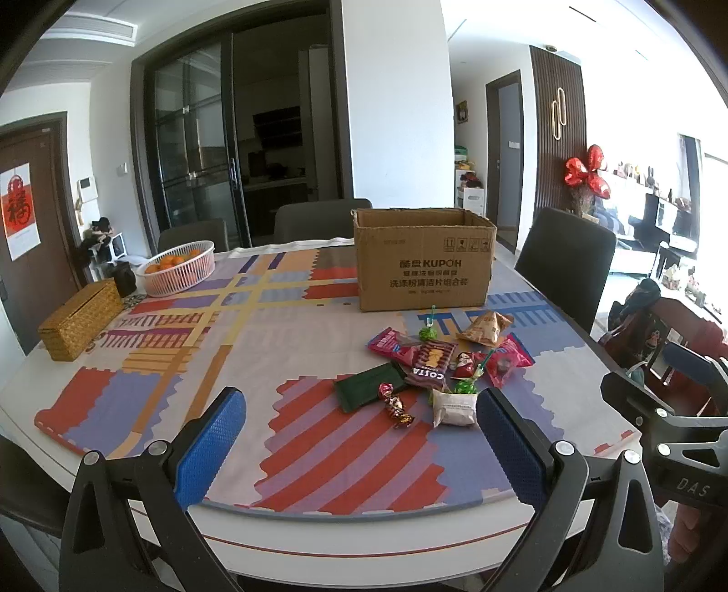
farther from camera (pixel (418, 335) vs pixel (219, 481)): pixel (418, 335)
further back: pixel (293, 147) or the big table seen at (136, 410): pixel (293, 147)
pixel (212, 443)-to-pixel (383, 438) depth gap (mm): 194
